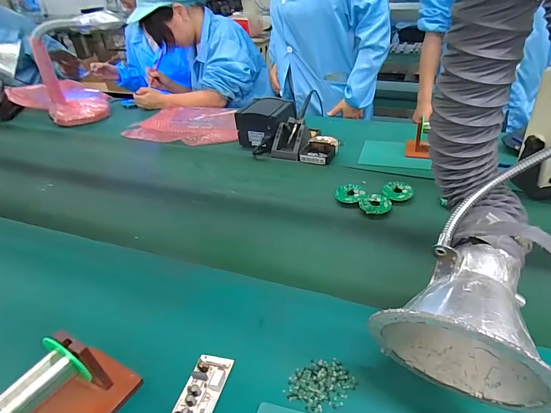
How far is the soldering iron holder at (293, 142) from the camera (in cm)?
92.3
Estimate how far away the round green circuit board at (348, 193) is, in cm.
75.5
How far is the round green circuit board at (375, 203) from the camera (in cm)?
72.3
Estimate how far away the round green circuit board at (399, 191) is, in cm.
75.6
